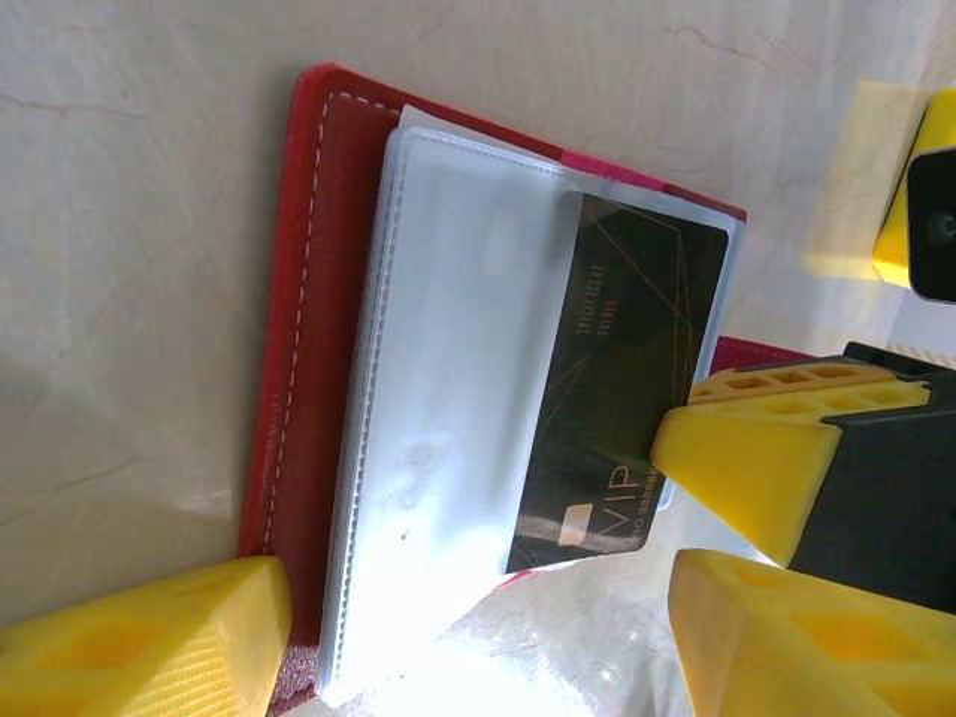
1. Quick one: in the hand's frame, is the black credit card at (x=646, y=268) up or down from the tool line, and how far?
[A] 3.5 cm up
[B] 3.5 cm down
A
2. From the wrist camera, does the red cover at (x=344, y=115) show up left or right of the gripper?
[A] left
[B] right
A
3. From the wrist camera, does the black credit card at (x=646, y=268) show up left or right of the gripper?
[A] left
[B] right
B
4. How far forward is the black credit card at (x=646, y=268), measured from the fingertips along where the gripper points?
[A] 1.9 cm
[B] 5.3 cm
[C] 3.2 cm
B
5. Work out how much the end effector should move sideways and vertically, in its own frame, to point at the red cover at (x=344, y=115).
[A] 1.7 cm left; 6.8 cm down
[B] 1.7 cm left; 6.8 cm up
B
